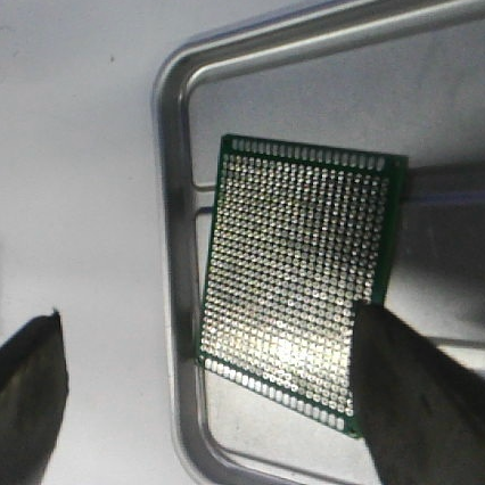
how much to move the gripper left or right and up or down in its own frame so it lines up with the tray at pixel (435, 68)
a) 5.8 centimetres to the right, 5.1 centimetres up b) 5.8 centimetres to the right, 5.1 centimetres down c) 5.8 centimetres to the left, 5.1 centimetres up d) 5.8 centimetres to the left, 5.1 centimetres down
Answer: a
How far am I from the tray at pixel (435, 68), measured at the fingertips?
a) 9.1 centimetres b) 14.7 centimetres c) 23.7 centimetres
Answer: a
